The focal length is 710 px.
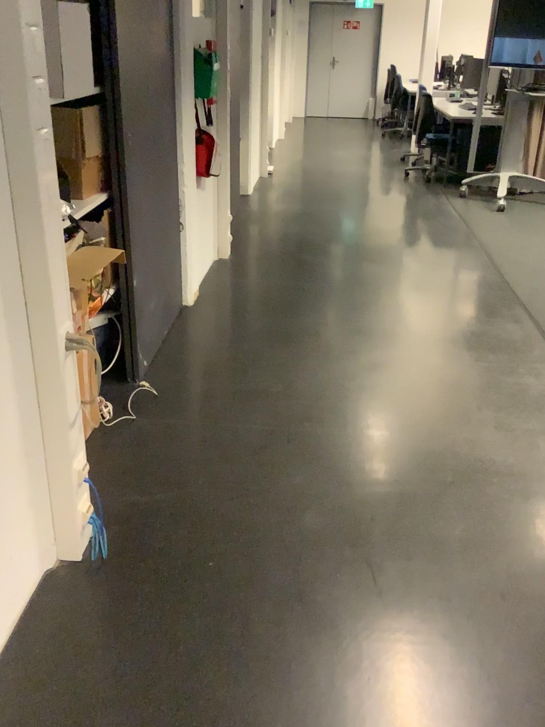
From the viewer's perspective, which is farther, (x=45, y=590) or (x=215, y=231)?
(x=215, y=231)

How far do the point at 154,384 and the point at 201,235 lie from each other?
4.71 feet

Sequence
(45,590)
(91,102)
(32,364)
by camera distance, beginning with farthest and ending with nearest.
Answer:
(91,102)
(45,590)
(32,364)

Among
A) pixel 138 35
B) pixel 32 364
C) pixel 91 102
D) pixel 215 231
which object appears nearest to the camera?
pixel 32 364

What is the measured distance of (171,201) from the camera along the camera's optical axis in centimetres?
326

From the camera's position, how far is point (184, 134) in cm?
361

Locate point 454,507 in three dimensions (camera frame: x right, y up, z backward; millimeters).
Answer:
(621, -492, -2418)

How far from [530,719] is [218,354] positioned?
7.34ft

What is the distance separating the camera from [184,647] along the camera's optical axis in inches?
72.6

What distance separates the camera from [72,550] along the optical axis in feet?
6.94

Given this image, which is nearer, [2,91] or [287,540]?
[2,91]

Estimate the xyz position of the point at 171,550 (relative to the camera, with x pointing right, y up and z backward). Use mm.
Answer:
(-311, -576, -2187)

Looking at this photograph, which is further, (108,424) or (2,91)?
(108,424)

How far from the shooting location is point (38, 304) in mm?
1803

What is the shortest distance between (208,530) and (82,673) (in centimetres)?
63

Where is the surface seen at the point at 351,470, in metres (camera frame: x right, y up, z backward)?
(0.29, -0.40, -2.61)

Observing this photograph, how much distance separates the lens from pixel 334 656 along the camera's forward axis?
1825 mm

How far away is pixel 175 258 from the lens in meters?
3.43

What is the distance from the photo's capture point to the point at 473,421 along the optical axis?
2978 mm

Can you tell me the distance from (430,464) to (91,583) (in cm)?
130

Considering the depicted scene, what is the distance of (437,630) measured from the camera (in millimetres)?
1911

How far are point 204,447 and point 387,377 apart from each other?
104 centimetres

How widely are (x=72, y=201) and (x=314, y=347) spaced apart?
1.50 metres
